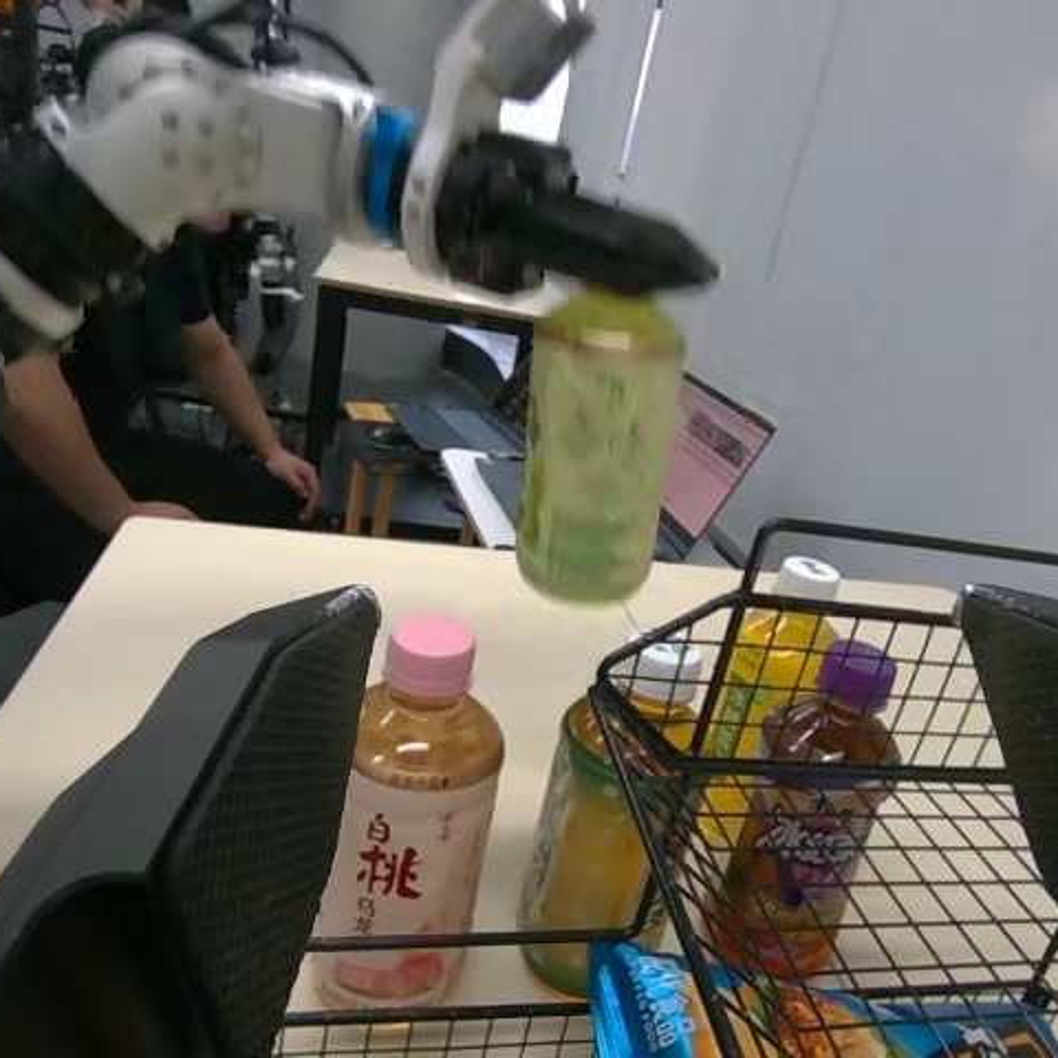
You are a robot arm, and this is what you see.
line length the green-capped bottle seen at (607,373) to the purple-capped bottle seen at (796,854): 20 centimetres.
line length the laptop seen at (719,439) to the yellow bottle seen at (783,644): 87 centimetres.
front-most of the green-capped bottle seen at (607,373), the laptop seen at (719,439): The green-capped bottle.
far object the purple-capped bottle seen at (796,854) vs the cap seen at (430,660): The purple-capped bottle.
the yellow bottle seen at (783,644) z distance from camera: 34 centimetres.
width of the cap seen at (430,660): 3 centimetres.
